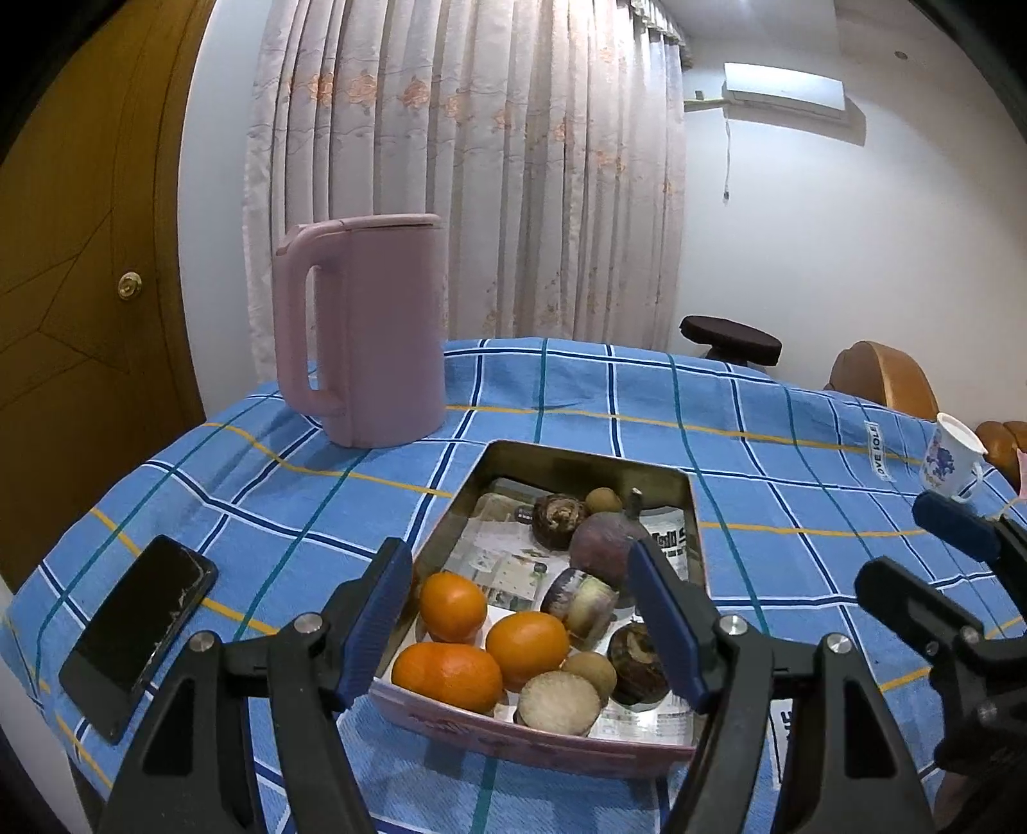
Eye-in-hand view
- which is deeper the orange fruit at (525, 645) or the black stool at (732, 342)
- the black stool
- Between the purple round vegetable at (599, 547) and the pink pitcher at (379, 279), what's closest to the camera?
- the purple round vegetable
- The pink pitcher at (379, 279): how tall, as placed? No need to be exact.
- 20 cm
